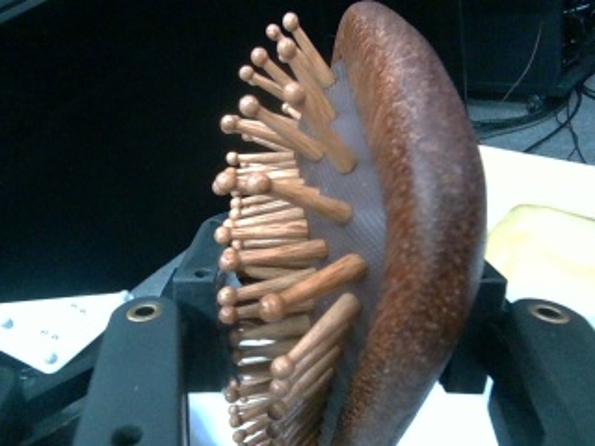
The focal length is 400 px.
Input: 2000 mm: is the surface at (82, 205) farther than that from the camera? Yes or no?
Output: no
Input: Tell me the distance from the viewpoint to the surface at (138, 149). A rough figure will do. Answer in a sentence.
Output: It's about 1133 mm away.
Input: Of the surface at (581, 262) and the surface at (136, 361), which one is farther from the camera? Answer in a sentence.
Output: The surface at (581, 262) is the farther one.
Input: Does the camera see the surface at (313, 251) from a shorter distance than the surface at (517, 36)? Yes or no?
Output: yes
